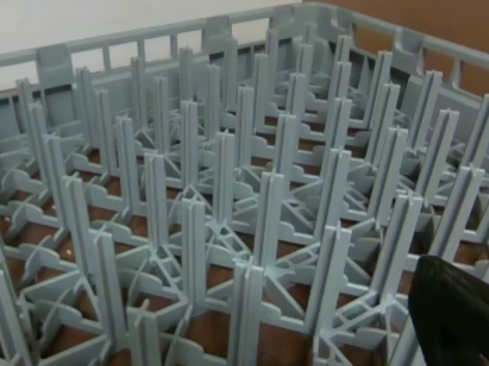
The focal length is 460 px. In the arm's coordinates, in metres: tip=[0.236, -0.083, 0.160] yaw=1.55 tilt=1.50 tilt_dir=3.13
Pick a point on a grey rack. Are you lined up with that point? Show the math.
Grey rack: at (227, 182)
Going straight down, the gripper lands: below the picture
Offset right in the picture ≈ 0.027 m
Offset up in the picture ≈ 0.206 m
Picture right, in the arm's axes = (cos(yaw), sin(yaw)) = (cos(1.55), sin(1.55)) = (0.021, 1.000)
Picture up, in the arm's axes = (-sin(yaw), cos(yaw)) = (-1.000, 0.021)
Move = offset right × picture right + offset up × picture up = 0.027 × (0.021, 1.000) + 0.206 × (-1.000, 0.021) = (-0.205, 0.031) m
New position = tip + move = (0.236, -0.083) + (-0.205, 0.031) = (0.031, -0.052) m
Distance to move = √((-0.205)² + 0.031²) = 0.207 m
Lined up (within 0.02 m)? 0.207 ≥ 0.02, so no
